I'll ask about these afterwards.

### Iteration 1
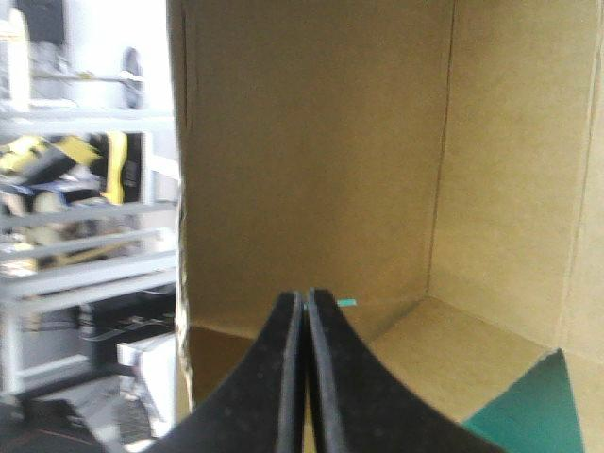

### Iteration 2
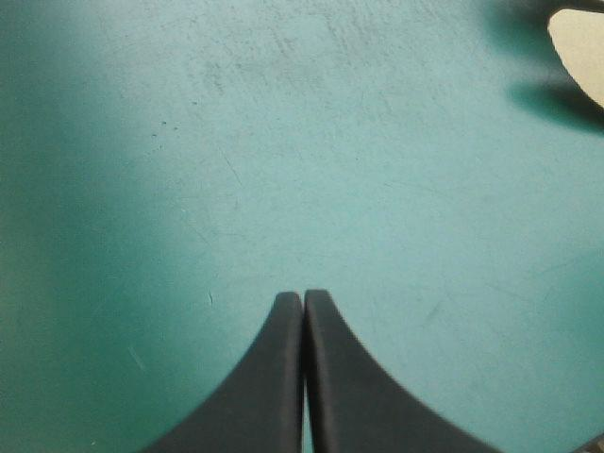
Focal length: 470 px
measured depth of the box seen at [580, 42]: 0.4 m.
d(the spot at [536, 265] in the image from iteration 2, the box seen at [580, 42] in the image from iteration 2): 0.2 m.
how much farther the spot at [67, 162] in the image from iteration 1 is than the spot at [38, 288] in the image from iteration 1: 1.4 m.
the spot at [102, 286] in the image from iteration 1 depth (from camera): 1.8 m.
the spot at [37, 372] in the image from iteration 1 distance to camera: 2.0 m.
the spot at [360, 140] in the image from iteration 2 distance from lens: 0.4 m.
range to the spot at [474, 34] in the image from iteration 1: 0.3 m.
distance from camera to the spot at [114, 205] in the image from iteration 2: 0.3 m.
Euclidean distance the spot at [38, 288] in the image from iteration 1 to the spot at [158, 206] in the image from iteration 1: 1.0 m.
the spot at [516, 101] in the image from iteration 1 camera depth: 0.3 m.
